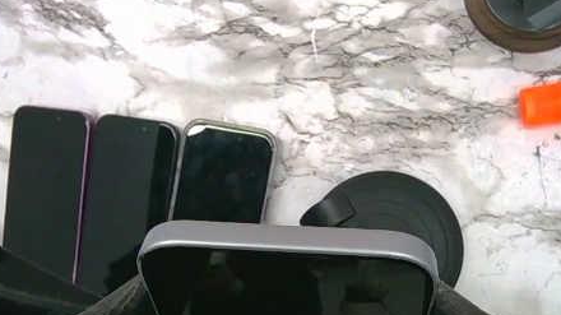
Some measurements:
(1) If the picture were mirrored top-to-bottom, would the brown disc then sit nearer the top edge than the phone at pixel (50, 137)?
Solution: no
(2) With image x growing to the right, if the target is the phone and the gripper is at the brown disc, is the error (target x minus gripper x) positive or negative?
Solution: negative
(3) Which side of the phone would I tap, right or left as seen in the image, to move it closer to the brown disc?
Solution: left
